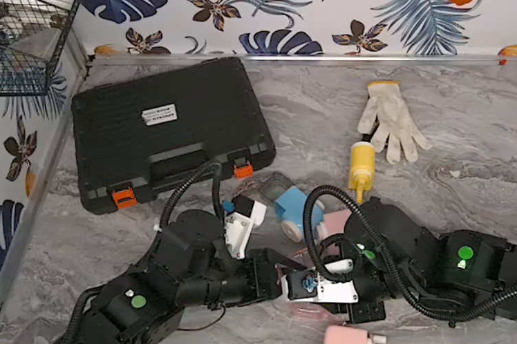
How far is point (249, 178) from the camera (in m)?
1.021
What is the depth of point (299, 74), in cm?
122.1
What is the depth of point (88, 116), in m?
1.052
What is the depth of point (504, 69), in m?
1.243
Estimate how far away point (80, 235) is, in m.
0.965
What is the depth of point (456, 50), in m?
1.277
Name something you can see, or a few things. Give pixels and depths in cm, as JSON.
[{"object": "yellow pencil sharpener", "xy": [362, 173], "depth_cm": 95.8}, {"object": "black wire basket", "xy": [5, 23], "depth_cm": 84.4}, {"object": "white knit work glove", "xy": [396, 128], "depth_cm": 108.2}, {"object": "black plastic tool case", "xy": [138, 135], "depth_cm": 101.5}]
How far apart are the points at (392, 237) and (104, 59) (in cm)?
98.6
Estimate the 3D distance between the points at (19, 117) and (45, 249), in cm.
27.1
